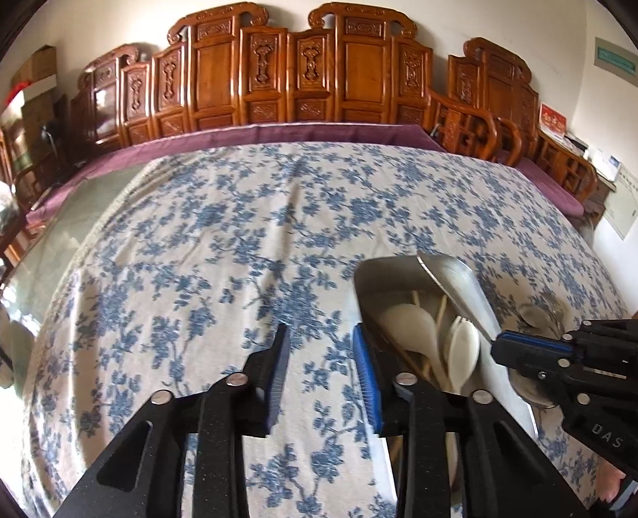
**For this image, determine the depth of point (x=417, y=80). I need it in mm. Tell me briefly.**
The distance between the lens and point (x=417, y=80) is 962 millimeters.

**Roughly how far is point (x=446, y=306) from point (x=358, y=173) in the actual scene, in mm? Tell me briefly.**
The actual distance between point (x=446, y=306) and point (x=358, y=173) is close to 303 millimeters.

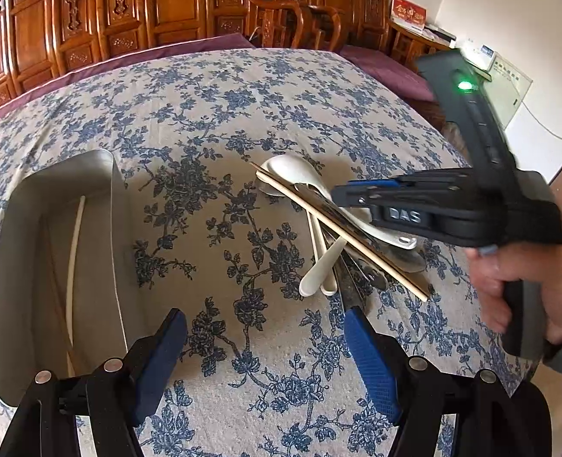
**For this image, determine the depth of point (x=290, y=408). I need it in mm. Tell me briefly.**
The distance between the lens and point (x=290, y=408) is 149 millimeters.

**Roughly how far is point (x=336, y=44) from point (x=276, y=201) in the actual scene, in mm? Tell me briefly.**
The actual distance between point (x=336, y=44) and point (x=276, y=201) is close to 727 millimeters.

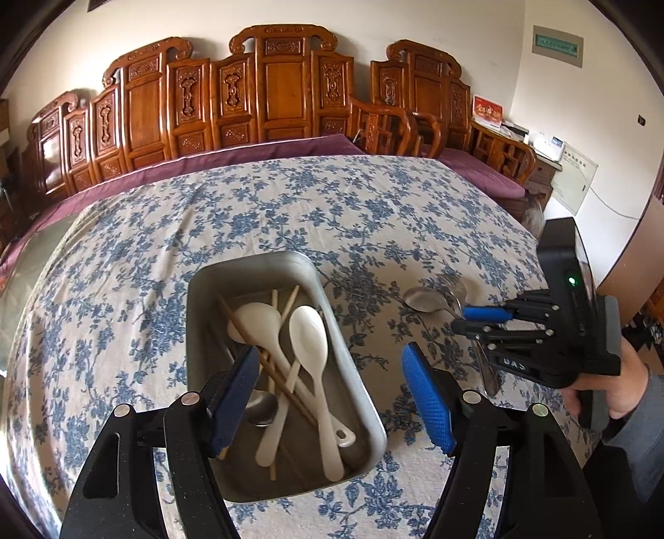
**For this image, determine the depth of point (x=523, y=230). I need it in mm. Tell me briefly.**
The distance between the lens and point (x=523, y=230) is 455 millimeters.

**Roughly how far is point (x=480, y=167) from point (x=398, y=161) in the actual scene, in mm? Tell me briefly.**
The actual distance between point (x=480, y=167) and point (x=398, y=161) is close to 728 millimeters.

